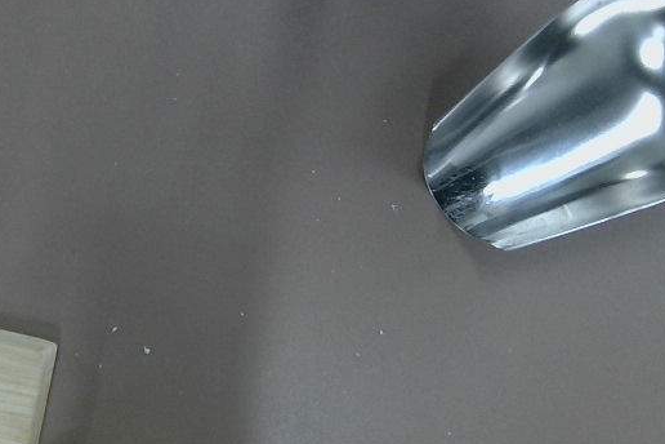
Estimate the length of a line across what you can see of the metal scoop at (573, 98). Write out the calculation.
Actual size ≈ 9.5 cm
Edge pixels: (549, 22), (613, 218)
Size in the image = √((613 - 549)² + (218 - 22)²) = 206 px
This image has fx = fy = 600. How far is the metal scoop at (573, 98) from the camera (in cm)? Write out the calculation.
Depth = focal length · actual size / size in the image = 600 · 9.5 / 206 = 27.7 cm
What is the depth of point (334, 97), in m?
0.30
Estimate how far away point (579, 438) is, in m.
0.30
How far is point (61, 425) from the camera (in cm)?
30.1
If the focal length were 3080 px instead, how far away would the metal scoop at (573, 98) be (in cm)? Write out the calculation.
Depth = focal length · actual size / size in the image = 3080 · 9.5 / 206 = 142.0 cm
